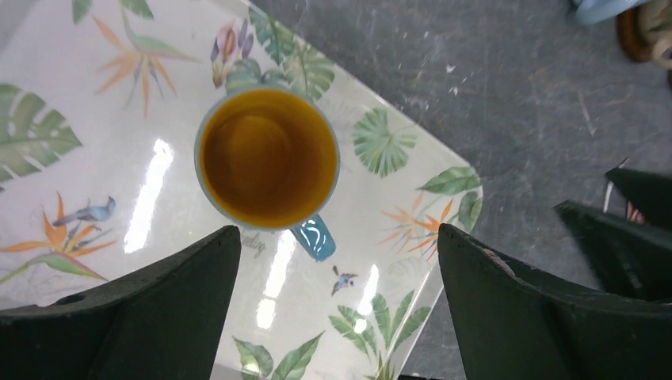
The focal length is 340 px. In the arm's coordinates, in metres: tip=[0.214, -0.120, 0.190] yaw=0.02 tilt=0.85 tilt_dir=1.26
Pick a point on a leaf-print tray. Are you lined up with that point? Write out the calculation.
Leaf-print tray: pixel (120, 69)
Where the gripper would land, going straight down: (296, 210)
Error right in the image ≈ -0.116 m
Error up in the image ≈ 0.103 m
Image right, in the arm's axes = (cos(yaw), sin(yaw)) = (cos(0.02), sin(0.02)) = (1.000, 0.020)
Image up, in the arm's axes = (-sin(yaw), cos(yaw)) = (-0.020, 1.000)
Move = error right × image right + error up × image up = -0.116 × (1.000, 0.020) + 0.103 × (-0.020, 1.000) = (-0.118, 0.101) m
New position = tip + move = (0.214, -0.120) + (-0.118, 0.101) = (0.096, -0.019) m
Distance to move = √((-0.118)² + 0.101²) = 0.155 m
Lined up (within 0.02 m)? 0.155 ≥ 0.02, so no
